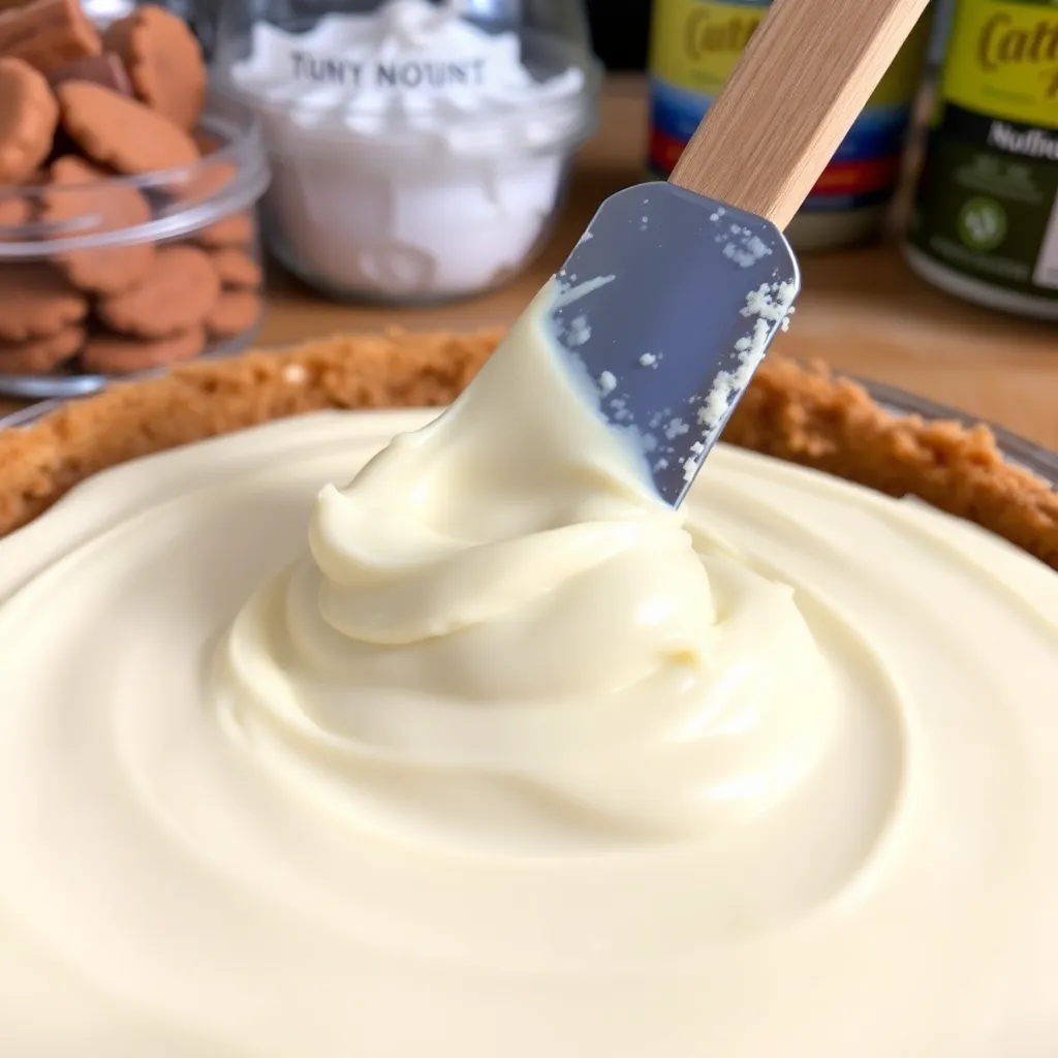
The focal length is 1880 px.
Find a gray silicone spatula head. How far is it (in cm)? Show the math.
Location: (673, 316)
Opposite edges: (660, 494), (682, 189)
Size in pixels = √((682 - 660)² + (494 - 189)²) = 306 px
Actual size ≈ 6.0 cm
Depth = focal length × actual size / size in pixels = 1880 × 6.0 / 306 = 36.9 cm
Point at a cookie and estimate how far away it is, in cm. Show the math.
Location: (122, 130)
Opposite edges: (55, 93), (190, 163)
Size in pixels = √((190 - 55)² + (163 - 93)²) = 152 px
Actual size ≈ 4.5 cm
Depth = focal length × actual size / size in pixels = 1880 × 4.5 / 152 = 55.7 cm
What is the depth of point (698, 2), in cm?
61.6
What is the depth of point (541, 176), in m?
0.612
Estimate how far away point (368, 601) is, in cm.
36.4
